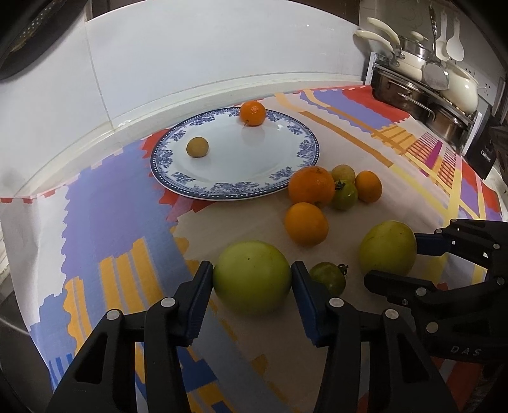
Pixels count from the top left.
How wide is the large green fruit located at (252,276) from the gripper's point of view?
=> roughly 4.5 cm
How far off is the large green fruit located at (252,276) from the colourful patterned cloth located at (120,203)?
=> Close to 18.5 cm.
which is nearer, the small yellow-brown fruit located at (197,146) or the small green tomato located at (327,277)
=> The small green tomato.
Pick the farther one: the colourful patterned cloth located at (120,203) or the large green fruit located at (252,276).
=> The colourful patterned cloth, it's more distant.
